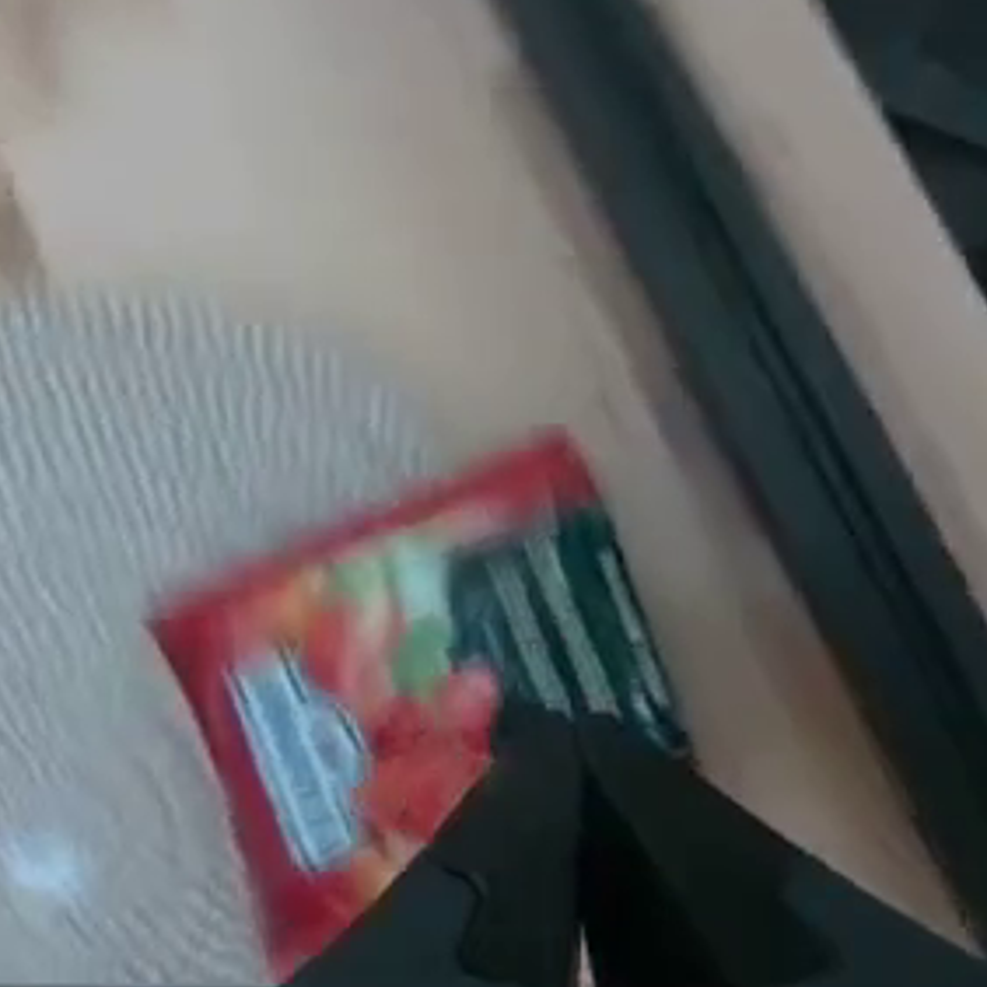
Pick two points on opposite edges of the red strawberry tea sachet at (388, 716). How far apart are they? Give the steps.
Physical size: about 7.1 cm
Edge pixels: (225, 788), (639, 608)
Size in the image = sqrt((639 - 225)^2 + (788 - 608)^2) = 451 px
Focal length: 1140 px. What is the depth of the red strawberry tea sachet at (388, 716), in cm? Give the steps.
Depth = focal length * physical size / size in the image = 1140 * 7.1 / 451 = 17.9 cm
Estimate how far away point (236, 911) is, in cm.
18.5
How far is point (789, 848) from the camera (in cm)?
7.7
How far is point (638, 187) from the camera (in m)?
0.173
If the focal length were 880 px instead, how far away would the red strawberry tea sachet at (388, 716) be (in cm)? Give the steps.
Depth = focal length * physical size / size in the image = 880 * 7.1 / 451 = 13.9 cm
